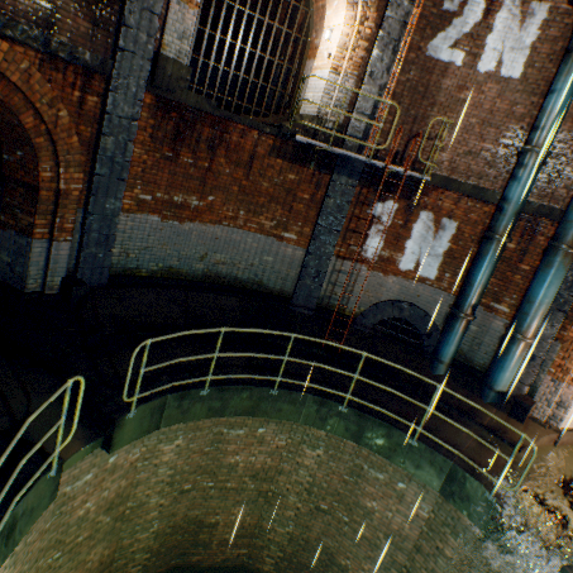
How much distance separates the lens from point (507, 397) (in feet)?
32.6

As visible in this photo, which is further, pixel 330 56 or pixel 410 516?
pixel 330 56

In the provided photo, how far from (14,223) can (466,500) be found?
9656 mm

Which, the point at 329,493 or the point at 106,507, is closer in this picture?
the point at 106,507

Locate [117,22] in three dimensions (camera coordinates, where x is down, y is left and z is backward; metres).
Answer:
(-4.70, 3.01, -6.85)

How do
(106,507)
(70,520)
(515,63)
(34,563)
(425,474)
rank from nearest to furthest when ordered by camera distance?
(34,563) < (70,520) < (106,507) < (425,474) < (515,63)

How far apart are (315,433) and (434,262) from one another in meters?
5.21

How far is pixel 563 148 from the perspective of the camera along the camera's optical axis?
29.7 feet

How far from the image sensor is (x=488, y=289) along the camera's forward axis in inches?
399

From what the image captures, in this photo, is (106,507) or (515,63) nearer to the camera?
(106,507)

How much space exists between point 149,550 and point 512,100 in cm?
1275

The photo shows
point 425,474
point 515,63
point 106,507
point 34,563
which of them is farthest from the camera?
point 515,63

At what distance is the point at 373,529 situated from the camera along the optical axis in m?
8.89

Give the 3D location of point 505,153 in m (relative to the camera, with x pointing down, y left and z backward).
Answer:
(-3.15, -5.13, -9.54)

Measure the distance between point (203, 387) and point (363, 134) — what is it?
22.7 ft

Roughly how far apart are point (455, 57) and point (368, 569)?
38.2 feet

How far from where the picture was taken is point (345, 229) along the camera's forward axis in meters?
10.7

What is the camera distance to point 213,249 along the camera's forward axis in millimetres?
10113

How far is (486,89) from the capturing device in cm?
940

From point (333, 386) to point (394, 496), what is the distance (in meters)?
2.47

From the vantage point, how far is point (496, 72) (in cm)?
927

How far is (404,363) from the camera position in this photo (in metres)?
10.6

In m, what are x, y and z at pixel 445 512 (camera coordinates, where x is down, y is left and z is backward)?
(4.27, -3.01, -8.02)
